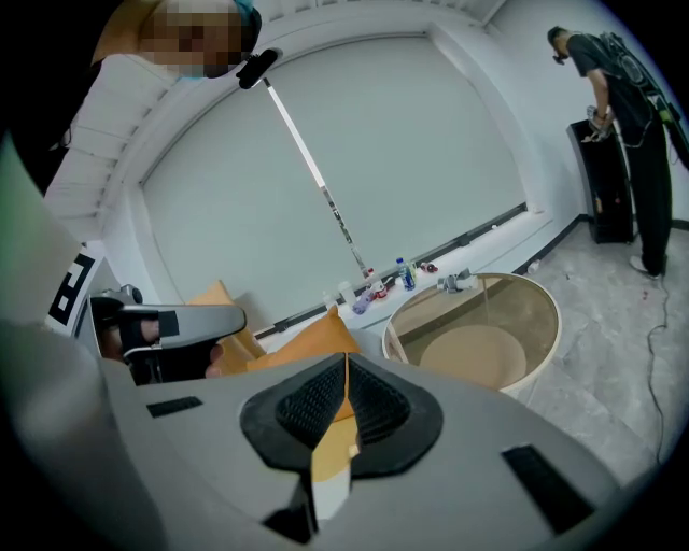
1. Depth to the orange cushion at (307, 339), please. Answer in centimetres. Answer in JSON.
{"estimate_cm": 56.0}
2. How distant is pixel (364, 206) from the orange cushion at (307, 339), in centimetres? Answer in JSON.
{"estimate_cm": 91.3}
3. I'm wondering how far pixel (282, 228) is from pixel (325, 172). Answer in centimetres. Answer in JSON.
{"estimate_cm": 49.6}
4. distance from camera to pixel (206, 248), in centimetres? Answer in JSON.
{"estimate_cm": 112.0}
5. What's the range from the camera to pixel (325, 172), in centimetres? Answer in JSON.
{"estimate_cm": 100.4}
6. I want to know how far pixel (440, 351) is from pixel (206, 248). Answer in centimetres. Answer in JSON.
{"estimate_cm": 178.6}
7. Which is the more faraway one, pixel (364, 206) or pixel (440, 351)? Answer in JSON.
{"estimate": "pixel (364, 206)"}
